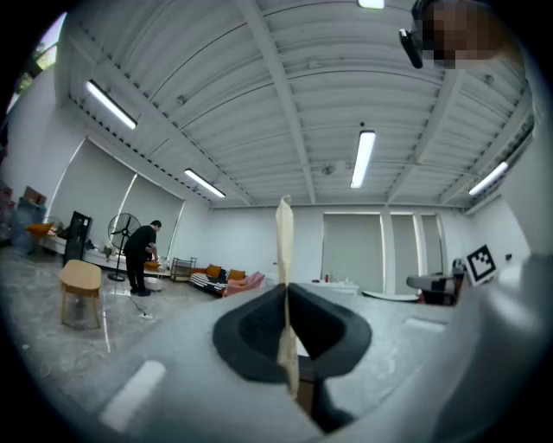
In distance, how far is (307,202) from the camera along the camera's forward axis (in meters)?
3.41

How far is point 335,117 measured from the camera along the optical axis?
54.02 inches

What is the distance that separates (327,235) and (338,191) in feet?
3.75

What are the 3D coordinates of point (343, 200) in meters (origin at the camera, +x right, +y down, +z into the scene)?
(1.518, -0.490, 3.113)

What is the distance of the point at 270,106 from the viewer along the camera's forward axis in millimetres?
1347

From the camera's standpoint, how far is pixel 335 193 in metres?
3.12

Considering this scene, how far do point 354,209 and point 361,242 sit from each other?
34.75 inches

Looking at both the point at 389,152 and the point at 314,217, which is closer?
the point at 389,152

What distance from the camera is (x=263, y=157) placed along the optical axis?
2236 mm

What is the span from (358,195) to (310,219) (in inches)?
54.15

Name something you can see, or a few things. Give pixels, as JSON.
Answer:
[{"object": "flat beige tube", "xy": [284, 247]}]

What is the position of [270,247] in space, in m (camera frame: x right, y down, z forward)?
(-0.359, 0.743, 3.485)

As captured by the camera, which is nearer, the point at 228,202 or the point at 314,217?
the point at 314,217

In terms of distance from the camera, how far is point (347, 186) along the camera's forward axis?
9.100 feet

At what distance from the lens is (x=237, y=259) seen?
3615 millimetres

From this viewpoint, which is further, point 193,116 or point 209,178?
point 209,178

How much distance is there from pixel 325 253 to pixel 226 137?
3198 millimetres

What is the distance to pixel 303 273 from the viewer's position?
299.3cm
